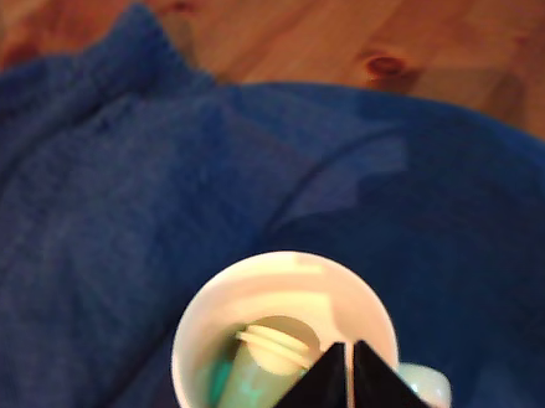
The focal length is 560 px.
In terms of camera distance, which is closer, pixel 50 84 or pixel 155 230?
pixel 155 230

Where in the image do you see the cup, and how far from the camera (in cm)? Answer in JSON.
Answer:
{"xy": [204, 330], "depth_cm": 20.7}

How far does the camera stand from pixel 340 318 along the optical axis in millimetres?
222

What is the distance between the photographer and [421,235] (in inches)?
11.73

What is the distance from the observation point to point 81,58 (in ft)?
1.065

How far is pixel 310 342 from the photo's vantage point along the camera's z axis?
0.235 meters

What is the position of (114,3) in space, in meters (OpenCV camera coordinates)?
(-0.102, -0.132, 0.390)

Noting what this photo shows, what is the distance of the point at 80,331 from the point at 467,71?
300mm

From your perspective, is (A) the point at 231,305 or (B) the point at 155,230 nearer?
(A) the point at 231,305

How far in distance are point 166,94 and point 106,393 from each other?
0.540 feet

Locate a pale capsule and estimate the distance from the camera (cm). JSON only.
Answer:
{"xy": [256, 377], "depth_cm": 22.3}

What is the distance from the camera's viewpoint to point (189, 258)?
25.8cm

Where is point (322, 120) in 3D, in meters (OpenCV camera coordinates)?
(0.027, -0.044, 0.300)

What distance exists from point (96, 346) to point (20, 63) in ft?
0.675

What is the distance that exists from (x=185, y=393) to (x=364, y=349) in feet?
0.301

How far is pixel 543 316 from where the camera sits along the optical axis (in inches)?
10.87

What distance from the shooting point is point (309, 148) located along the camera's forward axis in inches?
11.65

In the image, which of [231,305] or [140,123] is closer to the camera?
[231,305]

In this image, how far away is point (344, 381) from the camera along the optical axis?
4.20 inches
